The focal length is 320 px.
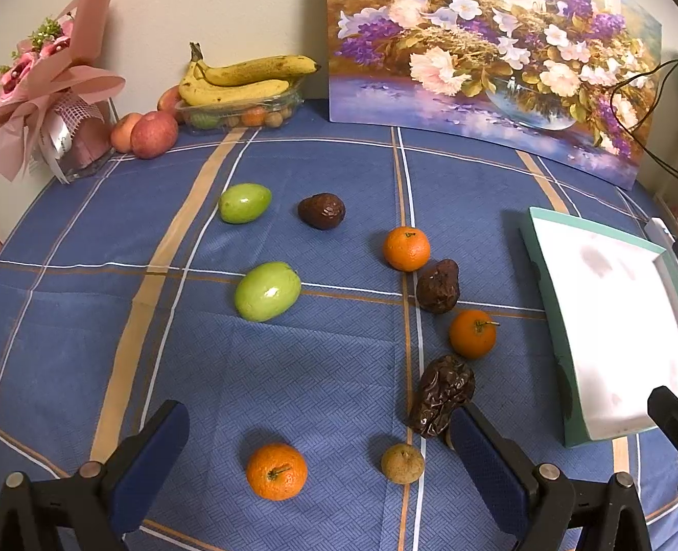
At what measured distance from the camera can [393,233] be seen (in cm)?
25.4

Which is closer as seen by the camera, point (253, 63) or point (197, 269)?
point (197, 269)

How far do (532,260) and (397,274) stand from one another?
14.2cm

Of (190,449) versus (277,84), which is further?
(277,84)

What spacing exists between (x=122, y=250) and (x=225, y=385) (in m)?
0.200

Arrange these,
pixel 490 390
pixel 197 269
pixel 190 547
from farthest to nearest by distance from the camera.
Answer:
pixel 197 269 > pixel 490 390 > pixel 190 547

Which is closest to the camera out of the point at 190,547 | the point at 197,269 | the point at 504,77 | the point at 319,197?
the point at 190,547

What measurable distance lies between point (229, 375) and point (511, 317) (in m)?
0.232

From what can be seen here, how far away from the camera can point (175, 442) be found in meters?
0.082

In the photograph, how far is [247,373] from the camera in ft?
0.678

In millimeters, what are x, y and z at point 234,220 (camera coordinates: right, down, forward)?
(-97, -54, 280)

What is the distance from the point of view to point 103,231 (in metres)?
0.297

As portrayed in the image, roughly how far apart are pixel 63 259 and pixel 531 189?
0.595 metres

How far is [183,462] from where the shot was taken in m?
0.165

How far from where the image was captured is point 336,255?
272 mm

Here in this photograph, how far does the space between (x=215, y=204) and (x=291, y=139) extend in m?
0.150

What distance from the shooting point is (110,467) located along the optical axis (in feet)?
0.173

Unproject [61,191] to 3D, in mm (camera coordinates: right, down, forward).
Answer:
(-470, -164, 370)

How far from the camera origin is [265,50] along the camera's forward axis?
0.403 metres

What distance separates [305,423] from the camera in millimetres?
188

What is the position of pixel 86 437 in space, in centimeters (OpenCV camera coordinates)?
(-20.0, 12.3, 16.3)

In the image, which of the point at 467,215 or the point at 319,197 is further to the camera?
the point at 467,215

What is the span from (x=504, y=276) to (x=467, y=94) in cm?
28.8
